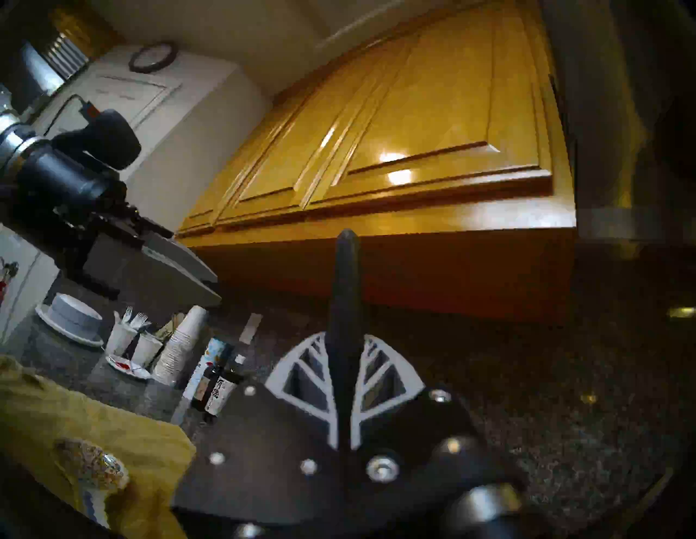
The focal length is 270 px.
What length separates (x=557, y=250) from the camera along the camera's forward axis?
27.3 cm

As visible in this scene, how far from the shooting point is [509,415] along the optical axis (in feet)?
1.289

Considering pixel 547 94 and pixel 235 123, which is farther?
pixel 235 123

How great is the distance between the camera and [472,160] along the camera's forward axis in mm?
337

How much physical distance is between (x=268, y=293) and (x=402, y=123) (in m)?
0.726

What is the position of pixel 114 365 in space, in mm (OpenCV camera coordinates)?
(-672, 288, 667)

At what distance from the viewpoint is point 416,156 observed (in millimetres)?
409

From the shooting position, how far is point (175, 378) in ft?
2.703

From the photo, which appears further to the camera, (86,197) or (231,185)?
(231,185)

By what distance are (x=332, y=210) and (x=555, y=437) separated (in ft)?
1.749

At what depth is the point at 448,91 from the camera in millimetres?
467

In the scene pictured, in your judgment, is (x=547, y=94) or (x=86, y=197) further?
(x=547, y=94)

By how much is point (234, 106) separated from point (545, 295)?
1565 millimetres

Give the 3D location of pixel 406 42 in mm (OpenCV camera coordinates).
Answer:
(219, -783, 809)

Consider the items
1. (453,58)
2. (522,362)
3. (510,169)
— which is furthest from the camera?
(453,58)

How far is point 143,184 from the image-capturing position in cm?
100.7

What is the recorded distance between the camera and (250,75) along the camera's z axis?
1378mm

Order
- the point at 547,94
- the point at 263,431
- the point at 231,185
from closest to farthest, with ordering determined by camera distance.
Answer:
the point at 263,431
the point at 547,94
the point at 231,185

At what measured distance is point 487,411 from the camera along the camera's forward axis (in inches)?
16.41

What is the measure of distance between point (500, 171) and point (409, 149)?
177mm

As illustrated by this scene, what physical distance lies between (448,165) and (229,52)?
158.5 cm

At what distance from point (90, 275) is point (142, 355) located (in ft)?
3.088

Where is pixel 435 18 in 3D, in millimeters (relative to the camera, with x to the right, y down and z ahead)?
(331, -898, 789)
